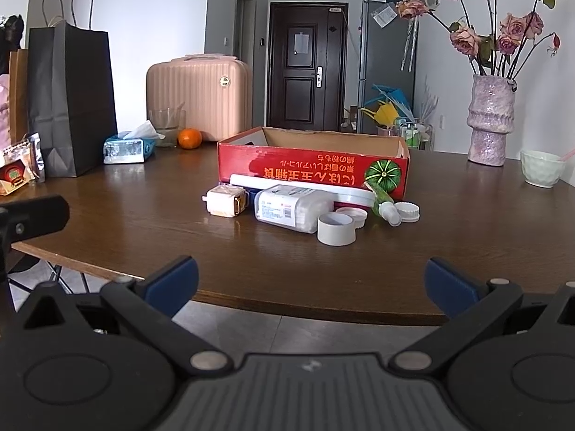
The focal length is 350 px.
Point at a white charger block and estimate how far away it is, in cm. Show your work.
Position in the image: (223, 203)
Opposite edges: (204, 198), (247, 203)
Size in pixels = √((247 - 204)² + (203 - 198)²) = 43 px
Physical size ≈ 6.0 cm
Distance = focal length × physical size / size in pixels = 350 × 6.0 / 43 = 48.8 cm
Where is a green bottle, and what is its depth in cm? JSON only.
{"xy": [382, 205], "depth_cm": 46.2}
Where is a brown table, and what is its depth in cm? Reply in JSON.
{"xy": [135, 214], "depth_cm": 44.5}
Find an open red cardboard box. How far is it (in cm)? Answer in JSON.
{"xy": [312, 163], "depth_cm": 56.1}
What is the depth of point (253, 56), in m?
4.43
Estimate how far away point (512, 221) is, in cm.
47.2
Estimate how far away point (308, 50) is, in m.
4.94
